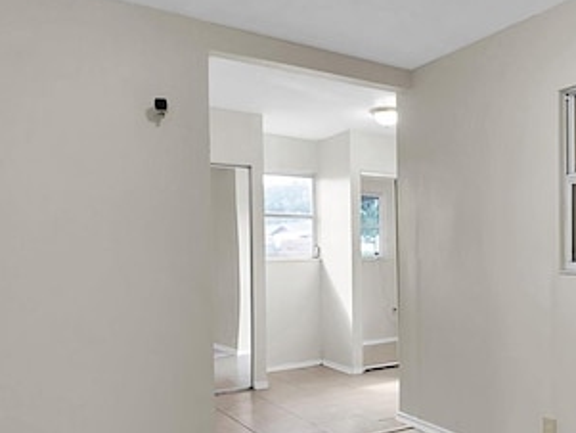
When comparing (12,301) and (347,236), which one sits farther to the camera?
(347,236)

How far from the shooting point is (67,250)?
303 cm

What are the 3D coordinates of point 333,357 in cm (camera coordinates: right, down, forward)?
(52, 153, 611)

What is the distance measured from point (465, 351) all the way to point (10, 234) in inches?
99.2

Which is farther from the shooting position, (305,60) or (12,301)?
(305,60)

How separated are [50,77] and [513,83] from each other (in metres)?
2.37

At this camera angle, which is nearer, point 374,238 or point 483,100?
point 483,100

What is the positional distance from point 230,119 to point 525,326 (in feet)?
11.0

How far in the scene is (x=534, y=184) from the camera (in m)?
2.93

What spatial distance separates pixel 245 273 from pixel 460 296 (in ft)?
9.21

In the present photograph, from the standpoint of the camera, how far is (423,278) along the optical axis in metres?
3.84

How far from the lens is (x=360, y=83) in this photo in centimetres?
392

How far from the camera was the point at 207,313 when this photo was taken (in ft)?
10.9

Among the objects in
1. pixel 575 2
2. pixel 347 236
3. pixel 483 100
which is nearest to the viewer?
pixel 575 2

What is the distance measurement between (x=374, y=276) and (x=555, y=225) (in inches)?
150

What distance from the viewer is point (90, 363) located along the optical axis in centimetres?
303

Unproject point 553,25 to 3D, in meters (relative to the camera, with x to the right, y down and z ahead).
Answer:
(1.39, -0.99, 2.86)

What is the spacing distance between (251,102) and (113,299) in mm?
2427

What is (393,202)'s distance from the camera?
6637 millimetres

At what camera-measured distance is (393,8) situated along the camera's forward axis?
9.99 feet

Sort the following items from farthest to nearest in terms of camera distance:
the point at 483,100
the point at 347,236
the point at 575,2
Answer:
the point at 347,236 → the point at 483,100 → the point at 575,2

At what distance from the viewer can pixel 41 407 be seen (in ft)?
9.59

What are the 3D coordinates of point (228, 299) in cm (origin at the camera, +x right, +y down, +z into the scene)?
(-60, 92, 639)
